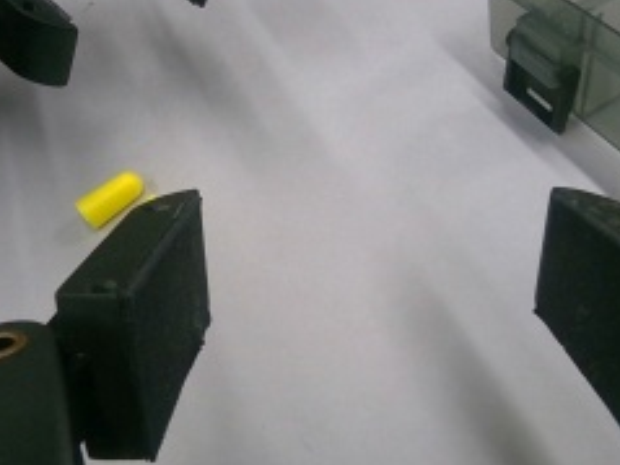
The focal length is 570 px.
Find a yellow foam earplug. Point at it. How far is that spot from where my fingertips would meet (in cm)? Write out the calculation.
Where the fingertips would meet: pixel (378, 274), depth ≈ 11.2 cm
Yellow foam earplug: pixel (110, 196), depth ≈ 20.6 cm
Ahead = object depth - fingertip depth = 20.6 - 11.2 = 9.4 cm
Right of the fingertips ≈ -9.1 cm
Down from the fingertips ≈ -2.3 cm
Distance = √(ahead² + right² + down²) = √(9.4² + (-9.1)² + (-2.3)²) = 13.3 cm
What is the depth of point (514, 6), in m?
0.175
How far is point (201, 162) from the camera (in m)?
0.218
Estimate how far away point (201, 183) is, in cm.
21.2
